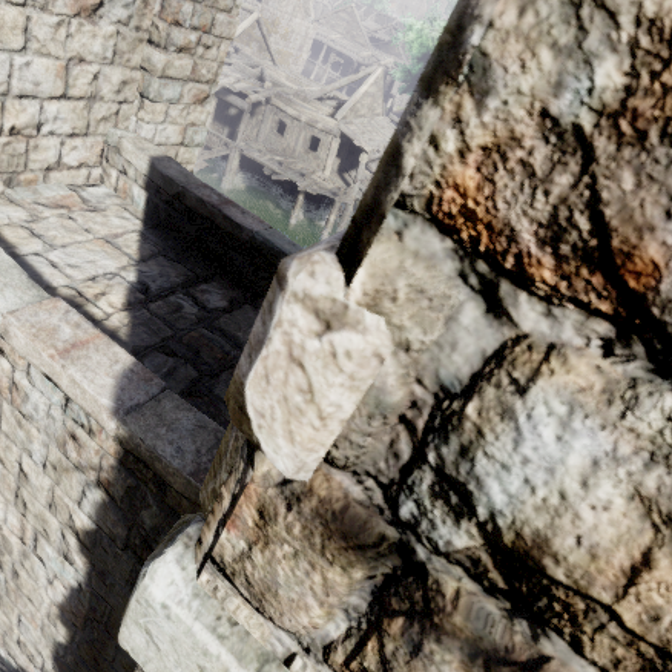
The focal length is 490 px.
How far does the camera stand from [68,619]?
4738 millimetres

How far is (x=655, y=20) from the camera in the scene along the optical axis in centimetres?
43

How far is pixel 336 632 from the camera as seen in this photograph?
91 centimetres

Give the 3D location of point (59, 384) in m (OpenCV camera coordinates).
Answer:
(-1.96, 0.33, 3.37)

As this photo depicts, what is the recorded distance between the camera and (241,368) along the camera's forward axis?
81cm

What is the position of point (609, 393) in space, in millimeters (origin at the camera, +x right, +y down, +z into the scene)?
(296, 60, 558)

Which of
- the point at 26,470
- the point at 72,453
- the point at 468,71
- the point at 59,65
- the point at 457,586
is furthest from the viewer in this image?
the point at 59,65

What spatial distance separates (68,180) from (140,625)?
6.88 metres

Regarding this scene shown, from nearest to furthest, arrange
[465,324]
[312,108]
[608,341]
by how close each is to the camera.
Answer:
[608,341] < [465,324] < [312,108]

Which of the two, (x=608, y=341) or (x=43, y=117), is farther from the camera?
(x=43, y=117)

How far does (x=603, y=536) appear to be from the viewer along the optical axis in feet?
2.04

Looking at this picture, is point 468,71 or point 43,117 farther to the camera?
point 43,117

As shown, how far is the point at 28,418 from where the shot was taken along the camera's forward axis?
3766 millimetres

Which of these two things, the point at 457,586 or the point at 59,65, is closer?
the point at 457,586

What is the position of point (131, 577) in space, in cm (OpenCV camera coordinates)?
(-162, 189, 388)

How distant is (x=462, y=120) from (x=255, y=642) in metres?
1.04

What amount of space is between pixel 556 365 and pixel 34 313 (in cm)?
387

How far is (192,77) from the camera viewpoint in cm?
680

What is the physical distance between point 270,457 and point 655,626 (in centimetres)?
54

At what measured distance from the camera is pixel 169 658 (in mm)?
1094

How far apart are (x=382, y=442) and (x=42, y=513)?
15.1 ft

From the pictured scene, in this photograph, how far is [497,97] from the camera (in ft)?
1.63

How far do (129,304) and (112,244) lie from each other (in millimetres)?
1186
